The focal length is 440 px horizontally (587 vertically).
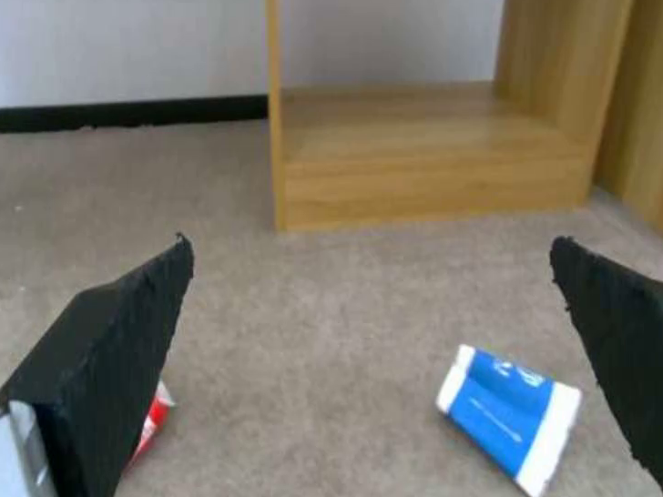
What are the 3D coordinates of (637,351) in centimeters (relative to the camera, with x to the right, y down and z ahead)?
(6.4, 1.6, 9.1)

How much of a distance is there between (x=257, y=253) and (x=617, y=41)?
1.981ft

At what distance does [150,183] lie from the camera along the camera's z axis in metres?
0.865

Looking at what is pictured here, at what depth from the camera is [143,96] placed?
1080 mm

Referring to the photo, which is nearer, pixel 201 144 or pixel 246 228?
pixel 246 228

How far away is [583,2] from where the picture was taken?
2.399 ft

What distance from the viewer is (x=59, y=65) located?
3.375 feet

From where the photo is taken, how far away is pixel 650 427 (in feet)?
0.292

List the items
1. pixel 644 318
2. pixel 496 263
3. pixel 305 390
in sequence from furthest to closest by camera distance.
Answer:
pixel 496 263 → pixel 305 390 → pixel 644 318

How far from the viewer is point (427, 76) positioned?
1165 mm

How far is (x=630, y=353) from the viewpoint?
0.094m

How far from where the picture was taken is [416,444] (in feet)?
1.408

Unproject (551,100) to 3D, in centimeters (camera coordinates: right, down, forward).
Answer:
(41.2, -20.8, 82.3)

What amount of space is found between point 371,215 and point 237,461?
401 millimetres

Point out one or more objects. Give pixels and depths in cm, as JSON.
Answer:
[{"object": "blue-white packet", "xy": [509, 416], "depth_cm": 40.7}]

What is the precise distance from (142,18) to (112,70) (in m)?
0.119

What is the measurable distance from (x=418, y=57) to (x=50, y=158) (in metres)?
0.878

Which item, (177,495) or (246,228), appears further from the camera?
(246,228)
